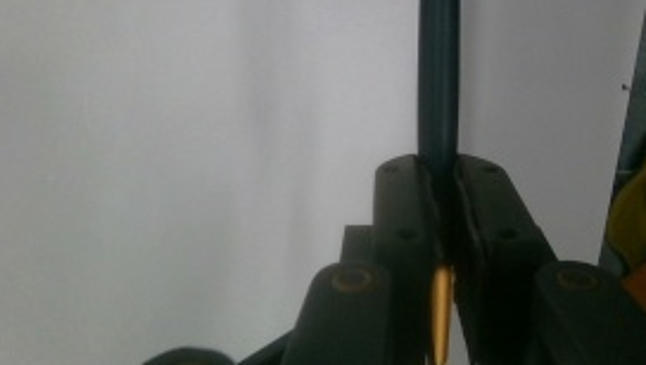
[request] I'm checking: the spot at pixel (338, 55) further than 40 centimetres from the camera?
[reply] No
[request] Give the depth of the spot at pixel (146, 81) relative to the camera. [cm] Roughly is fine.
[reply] 17
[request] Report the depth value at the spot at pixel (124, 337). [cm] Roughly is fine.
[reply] 17
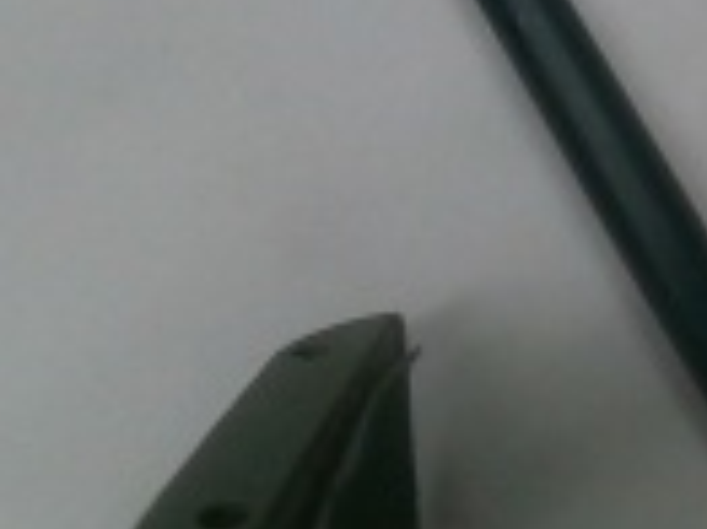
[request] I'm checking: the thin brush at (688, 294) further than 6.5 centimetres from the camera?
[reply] Yes
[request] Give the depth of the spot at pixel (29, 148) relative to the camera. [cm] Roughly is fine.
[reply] 12
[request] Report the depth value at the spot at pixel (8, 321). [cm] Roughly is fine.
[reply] 12
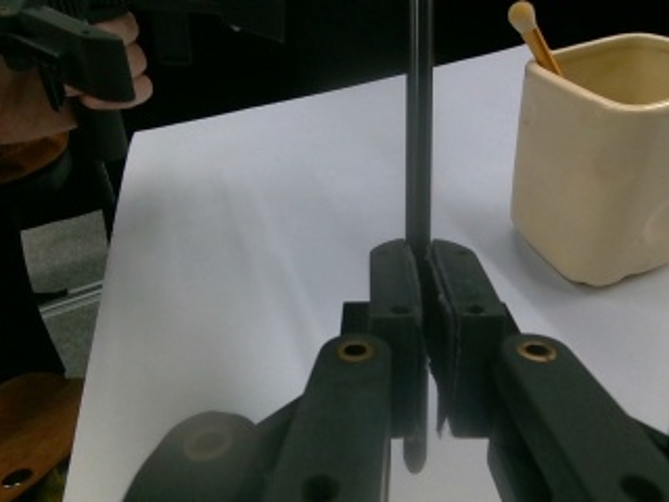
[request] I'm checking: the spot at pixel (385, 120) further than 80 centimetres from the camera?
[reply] No
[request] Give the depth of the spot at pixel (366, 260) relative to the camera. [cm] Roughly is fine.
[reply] 29
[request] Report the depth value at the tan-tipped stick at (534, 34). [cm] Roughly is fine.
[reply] 21
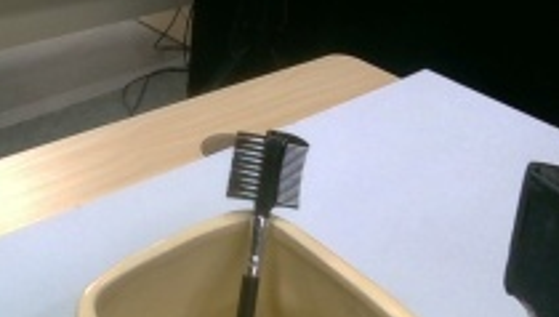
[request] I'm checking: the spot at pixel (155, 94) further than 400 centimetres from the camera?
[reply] No
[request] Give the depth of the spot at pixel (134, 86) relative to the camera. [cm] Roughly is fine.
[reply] 189
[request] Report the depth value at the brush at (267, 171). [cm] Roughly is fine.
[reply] 19
